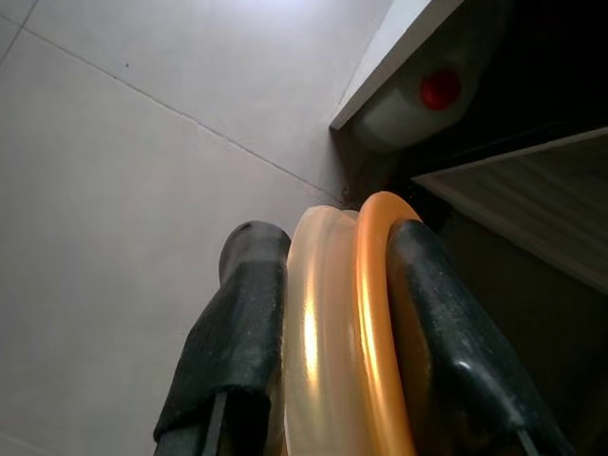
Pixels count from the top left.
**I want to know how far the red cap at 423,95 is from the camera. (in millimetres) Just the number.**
424

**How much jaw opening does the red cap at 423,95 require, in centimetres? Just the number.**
4.1

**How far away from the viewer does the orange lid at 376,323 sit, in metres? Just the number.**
0.067

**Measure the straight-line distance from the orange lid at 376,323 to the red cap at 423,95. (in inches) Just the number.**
16.1

